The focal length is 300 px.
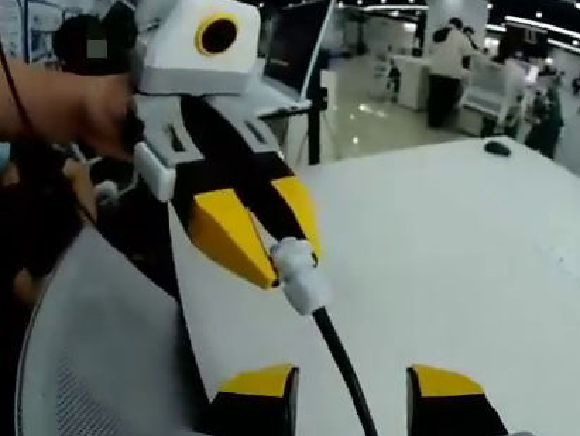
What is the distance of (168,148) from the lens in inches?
5.50

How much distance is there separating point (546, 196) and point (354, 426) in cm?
73.6

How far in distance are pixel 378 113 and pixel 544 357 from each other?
12.708 ft

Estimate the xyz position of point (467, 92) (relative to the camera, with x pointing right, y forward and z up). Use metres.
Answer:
(1.618, 2.264, 1.210)

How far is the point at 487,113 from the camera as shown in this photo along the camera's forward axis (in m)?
2.153

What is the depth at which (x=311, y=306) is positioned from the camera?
0.122 m

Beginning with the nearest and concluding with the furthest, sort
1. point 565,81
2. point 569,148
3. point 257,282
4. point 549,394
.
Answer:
point 257,282 → point 549,394 → point 569,148 → point 565,81

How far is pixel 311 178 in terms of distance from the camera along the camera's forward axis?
634 mm

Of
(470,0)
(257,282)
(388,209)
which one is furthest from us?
(470,0)

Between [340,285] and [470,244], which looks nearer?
[340,285]

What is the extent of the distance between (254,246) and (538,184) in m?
0.856

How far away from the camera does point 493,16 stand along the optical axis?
370.2 cm

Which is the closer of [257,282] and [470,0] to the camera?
[257,282]

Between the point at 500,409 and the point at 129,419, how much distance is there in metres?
0.372

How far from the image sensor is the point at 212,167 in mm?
144

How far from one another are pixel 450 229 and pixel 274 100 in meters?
0.457

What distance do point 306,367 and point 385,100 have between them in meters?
4.610

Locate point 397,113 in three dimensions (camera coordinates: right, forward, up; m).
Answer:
(1.410, 3.683, 1.431)

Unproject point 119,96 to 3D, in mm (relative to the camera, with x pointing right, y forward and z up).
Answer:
(-124, 174, 84)

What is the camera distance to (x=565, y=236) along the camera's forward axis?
17.00 inches

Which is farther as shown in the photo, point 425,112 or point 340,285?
point 425,112

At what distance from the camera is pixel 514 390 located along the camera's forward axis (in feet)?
0.736

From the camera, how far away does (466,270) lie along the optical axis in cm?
39.1
